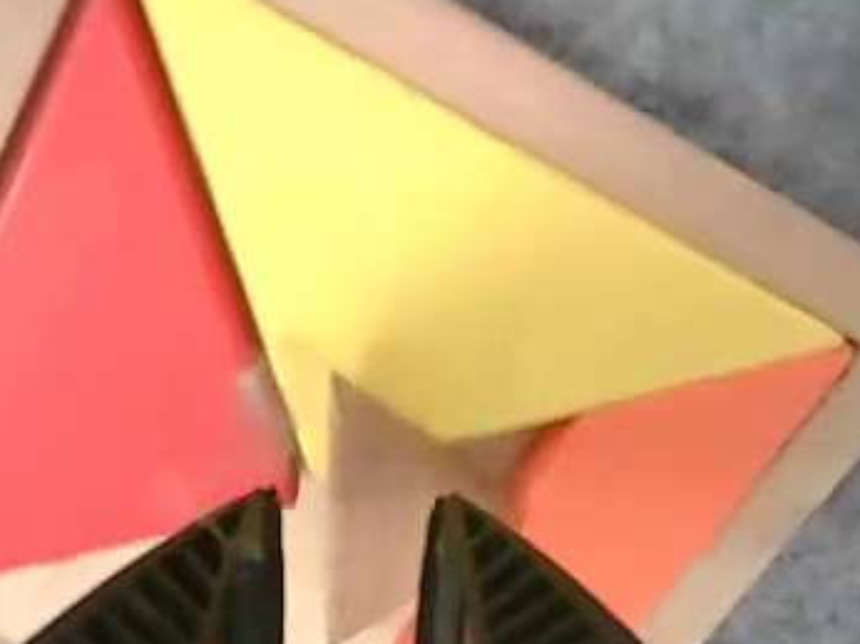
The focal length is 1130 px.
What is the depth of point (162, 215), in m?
0.137
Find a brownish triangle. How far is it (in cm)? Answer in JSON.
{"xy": [391, 468], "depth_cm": 13.7}
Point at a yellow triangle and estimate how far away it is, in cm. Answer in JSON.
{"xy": [418, 262], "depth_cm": 13.8}
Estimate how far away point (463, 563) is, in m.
0.113
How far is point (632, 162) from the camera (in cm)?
13.4
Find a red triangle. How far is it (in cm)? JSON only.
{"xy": [83, 411], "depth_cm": 14.7}
